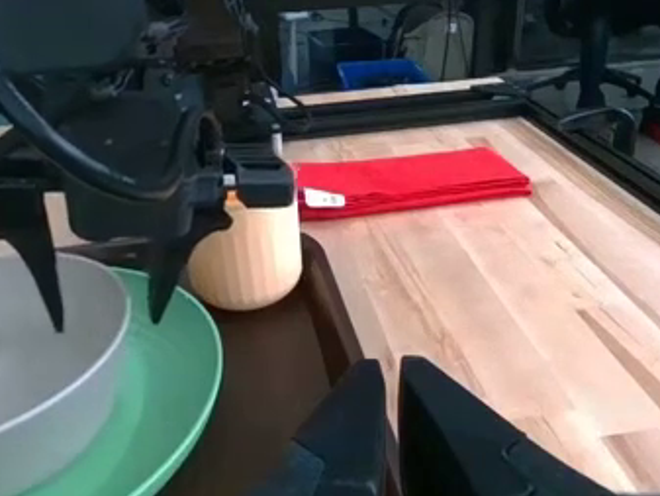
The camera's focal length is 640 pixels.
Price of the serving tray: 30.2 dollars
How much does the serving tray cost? The serving tray costs 30.2 dollars.
Would you say the tan cup near [247, 242] or the spot at pixel [406, 42] is farther from the camera? spot at pixel [406, 42]
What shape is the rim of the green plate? Round
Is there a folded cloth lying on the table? Yes, there is.
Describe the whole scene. A robot gripper is over a light wooden table, with another black robot arm on the left reaching above a white bowl on a green plate. The plate and a tan cup are on a dark brown tray, and a folded red cloth with a white tag lies on the table. Behind the table are a blue bin and part of an office chair.
